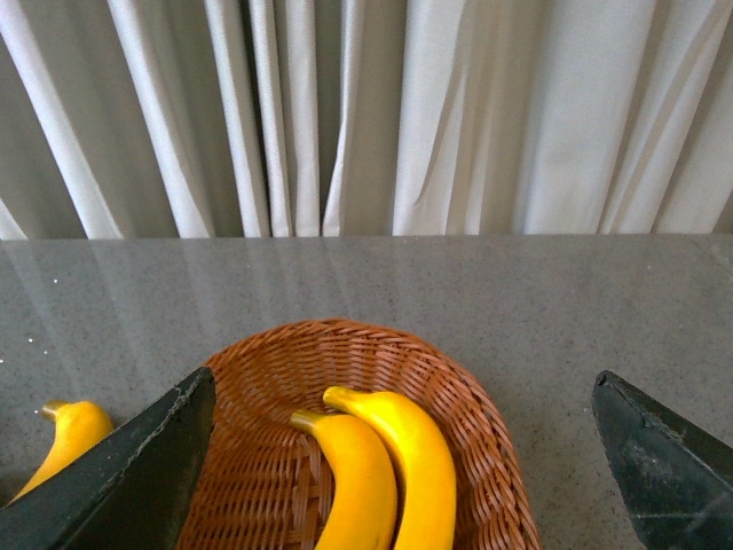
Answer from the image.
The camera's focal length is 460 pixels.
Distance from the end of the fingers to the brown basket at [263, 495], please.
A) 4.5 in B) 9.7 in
B
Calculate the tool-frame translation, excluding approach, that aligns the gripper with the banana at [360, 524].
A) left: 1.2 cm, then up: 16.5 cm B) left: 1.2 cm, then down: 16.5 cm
B
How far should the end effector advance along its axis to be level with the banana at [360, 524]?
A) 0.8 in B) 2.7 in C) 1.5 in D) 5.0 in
B
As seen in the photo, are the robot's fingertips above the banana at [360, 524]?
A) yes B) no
A
